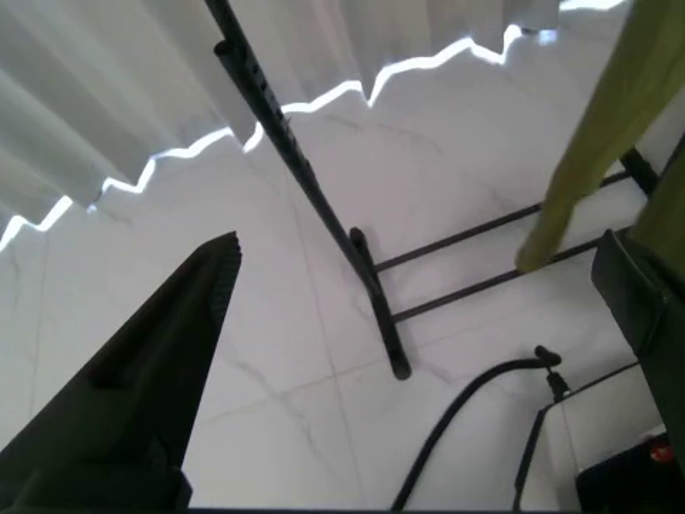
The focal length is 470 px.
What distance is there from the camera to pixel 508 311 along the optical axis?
1.021 m

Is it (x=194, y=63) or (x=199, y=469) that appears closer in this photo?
(x=199, y=469)

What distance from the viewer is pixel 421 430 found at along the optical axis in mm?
961

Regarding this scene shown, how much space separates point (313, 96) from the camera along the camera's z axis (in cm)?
145.6

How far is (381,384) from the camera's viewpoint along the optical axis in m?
1.027

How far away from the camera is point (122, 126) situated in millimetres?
1397

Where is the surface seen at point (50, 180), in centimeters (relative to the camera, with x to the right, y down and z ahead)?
(-84.0, -22.1, 141.2)

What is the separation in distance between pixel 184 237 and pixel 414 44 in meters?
0.885

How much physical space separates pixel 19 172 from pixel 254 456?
1043 millimetres

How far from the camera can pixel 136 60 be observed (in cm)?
122.7

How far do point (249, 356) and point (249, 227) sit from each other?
0.371 metres

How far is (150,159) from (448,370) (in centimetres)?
112.1

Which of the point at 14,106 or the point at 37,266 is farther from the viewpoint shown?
the point at 37,266

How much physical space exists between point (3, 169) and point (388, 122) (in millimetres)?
1084

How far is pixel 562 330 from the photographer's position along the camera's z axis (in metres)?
0.972

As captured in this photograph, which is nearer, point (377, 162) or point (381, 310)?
point (381, 310)

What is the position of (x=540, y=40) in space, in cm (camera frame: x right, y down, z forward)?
(59.9, -65.6, 136.2)

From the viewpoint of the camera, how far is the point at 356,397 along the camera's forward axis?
1.030m

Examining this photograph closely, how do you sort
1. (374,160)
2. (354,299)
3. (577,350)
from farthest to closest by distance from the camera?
1. (374,160)
2. (354,299)
3. (577,350)

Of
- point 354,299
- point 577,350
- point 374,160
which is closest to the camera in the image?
point 577,350

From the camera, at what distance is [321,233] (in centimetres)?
125.6

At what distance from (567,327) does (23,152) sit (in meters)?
1.451

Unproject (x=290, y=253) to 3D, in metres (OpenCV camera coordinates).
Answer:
(-0.134, -0.010, 1.253)
